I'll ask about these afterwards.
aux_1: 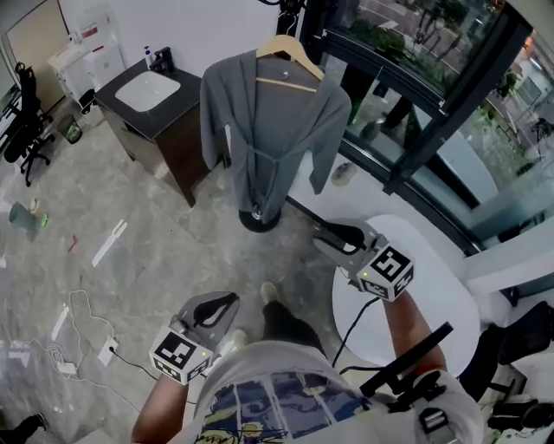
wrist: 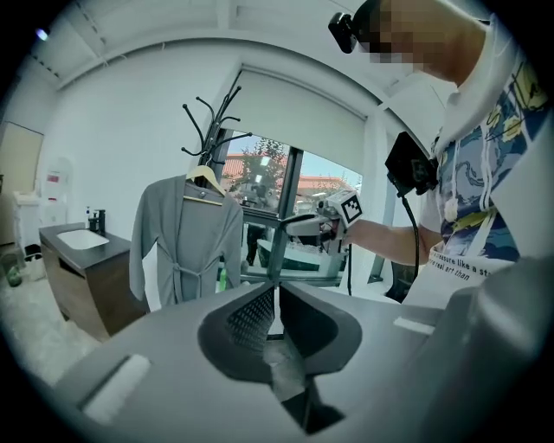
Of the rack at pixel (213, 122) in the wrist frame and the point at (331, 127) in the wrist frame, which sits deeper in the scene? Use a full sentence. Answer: Of the rack at pixel (213, 122) in the wrist frame and the point at (331, 127) in the wrist frame, the one with the larger depth is the point at (331, 127) in the wrist frame.
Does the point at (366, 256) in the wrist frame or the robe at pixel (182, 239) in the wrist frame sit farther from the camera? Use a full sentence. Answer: For the point at (366, 256) in the wrist frame versus the robe at pixel (182, 239) in the wrist frame, the deeper object is the point at (366, 256) in the wrist frame.
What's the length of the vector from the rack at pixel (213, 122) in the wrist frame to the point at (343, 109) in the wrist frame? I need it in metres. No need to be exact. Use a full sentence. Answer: From the rack at pixel (213, 122) in the wrist frame to the point at (343, 109) in the wrist frame it is 1.45 m.
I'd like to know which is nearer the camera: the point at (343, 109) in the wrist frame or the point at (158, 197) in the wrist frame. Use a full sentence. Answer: Measured from the camera, the closer of the point at (343, 109) in the wrist frame and the point at (158, 197) in the wrist frame is the point at (158, 197) in the wrist frame.
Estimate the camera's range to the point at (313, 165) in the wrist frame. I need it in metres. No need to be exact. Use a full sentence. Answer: The point at (313, 165) in the wrist frame has a depth from the camera of 1.21 m.
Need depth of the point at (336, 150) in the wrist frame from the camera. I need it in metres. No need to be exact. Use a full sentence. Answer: The point at (336, 150) in the wrist frame has a depth from the camera of 1.15 m.
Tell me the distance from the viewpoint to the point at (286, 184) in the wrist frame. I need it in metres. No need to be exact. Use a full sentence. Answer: The point at (286, 184) in the wrist frame appears at a camera distance of 1.14 m.
